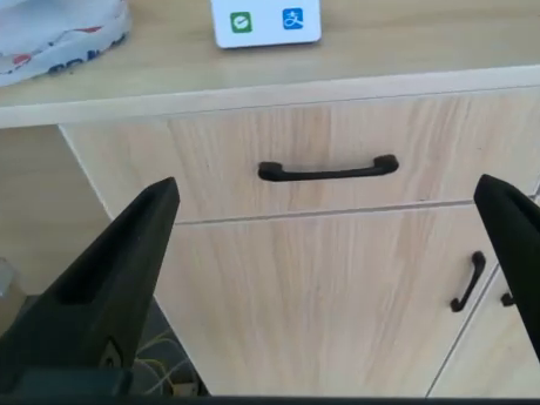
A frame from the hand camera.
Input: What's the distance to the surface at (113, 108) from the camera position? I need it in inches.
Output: 11.6
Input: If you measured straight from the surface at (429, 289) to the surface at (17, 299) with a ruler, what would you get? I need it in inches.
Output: 52.0
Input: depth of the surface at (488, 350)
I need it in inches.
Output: 25.4
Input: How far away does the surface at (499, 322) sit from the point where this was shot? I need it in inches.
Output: 22.4
